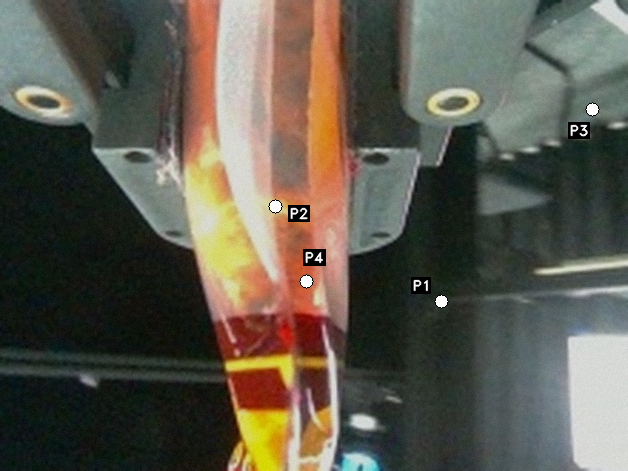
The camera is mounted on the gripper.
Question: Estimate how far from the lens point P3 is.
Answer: Roughly 7.3 feet

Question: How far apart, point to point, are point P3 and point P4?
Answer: Roughly 8.0 feet

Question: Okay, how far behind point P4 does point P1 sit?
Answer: Roughly 4.7 feet

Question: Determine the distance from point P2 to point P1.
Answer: Roughly 4.9 feet

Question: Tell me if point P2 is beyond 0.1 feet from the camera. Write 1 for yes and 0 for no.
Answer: 1

